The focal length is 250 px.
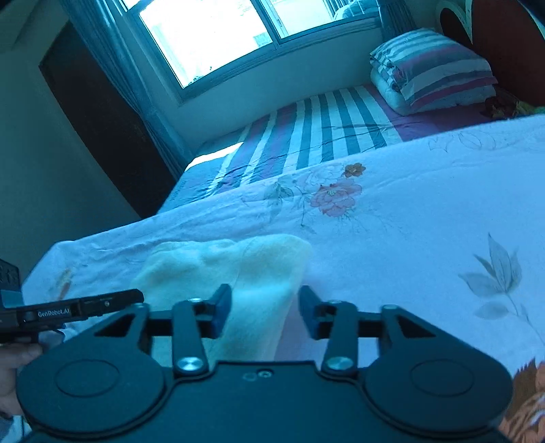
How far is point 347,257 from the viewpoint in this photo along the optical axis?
0.212 m

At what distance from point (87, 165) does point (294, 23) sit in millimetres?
2336

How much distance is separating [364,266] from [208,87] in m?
1.876

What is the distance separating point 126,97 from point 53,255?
4.682 feet

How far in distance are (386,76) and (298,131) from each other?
1.769ft

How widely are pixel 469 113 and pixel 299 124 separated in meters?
0.888

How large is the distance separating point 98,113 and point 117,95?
1.045 ft

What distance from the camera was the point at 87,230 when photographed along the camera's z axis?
2.096 metres

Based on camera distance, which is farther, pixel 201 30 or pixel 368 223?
pixel 201 30

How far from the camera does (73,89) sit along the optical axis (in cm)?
158.0

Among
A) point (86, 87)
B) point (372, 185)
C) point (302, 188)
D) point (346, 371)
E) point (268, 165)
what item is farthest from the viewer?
point (86, 87)

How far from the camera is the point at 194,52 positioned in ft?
5.037

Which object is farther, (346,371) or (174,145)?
(174,145)

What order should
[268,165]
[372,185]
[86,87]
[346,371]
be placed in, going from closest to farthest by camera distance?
1. [346,371]
2. [372,185]
3. [268,165]
4. [86,87]

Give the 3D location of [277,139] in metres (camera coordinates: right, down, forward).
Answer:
(0.051, -0.487, 1.268)

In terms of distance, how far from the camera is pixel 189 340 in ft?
0.226

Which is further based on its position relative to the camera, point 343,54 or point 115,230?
point 343,54

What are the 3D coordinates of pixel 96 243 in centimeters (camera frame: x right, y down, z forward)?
(-44.2, 2.8, 54.9)

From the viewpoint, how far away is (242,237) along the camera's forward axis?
29.9cm

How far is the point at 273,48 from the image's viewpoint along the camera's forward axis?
1.390m

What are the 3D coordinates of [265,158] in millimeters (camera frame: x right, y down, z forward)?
(-10, -337, 1136)

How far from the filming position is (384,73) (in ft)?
3.164

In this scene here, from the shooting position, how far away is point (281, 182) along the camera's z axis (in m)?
0.347
